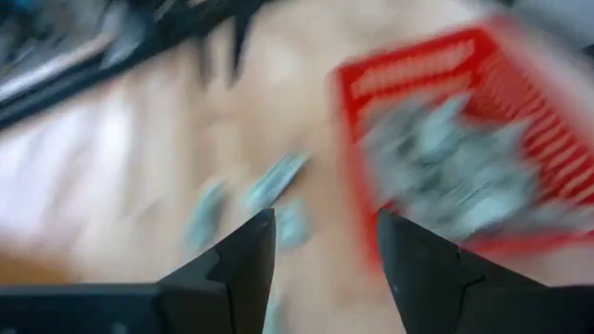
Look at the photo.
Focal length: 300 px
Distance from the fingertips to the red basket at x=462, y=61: 18 cm.
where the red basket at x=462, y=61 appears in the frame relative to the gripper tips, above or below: Above.
